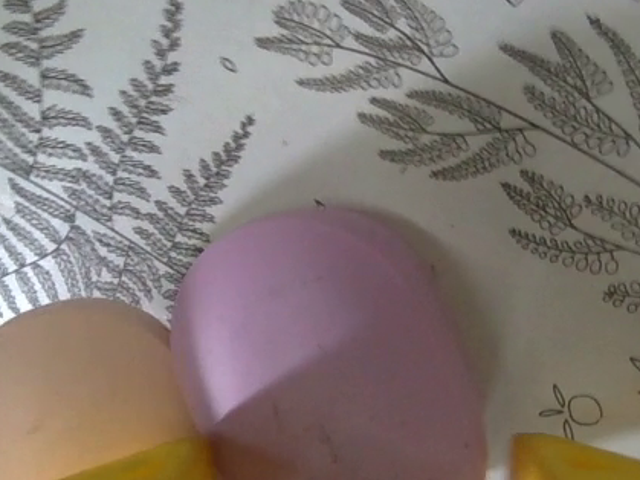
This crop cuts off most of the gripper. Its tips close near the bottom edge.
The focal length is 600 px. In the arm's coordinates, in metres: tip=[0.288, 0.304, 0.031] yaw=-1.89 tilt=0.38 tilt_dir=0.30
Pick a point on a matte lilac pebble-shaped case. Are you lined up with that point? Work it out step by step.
Matte lilac pebble-shaped case: at (326, 376)
Going straight down, the gripper lands at: (363, 465)
Offset right in the picture ≈ -0.004 m
Offset up in the picture ≈ 0.016 m
Picture right, in the arm's axes = (cos(yaw), sin(yaw)) = (cos(-1.89), sin(-1.89)) = (-0.314, -0.949)
Picture up, in the arm's axes = (-sin(yaw), cos(yaw)) = (0.949, -0.314)
Move = offset right × picture right + offset up × picture up = -0.004 × (-0.314, -0.949) + 0.016 × (0.949, -0.314) = (0.016, -0.001) m
Goal = tip + move = (0.288, 0.304) + (0.016, -0.001) = (0.304, 0.303) m
Distance to move = √(0.016² + (-0.001)²) = 0.016 m
Lined up (within 0.02 m)? 0.016 < 0.02, so yes
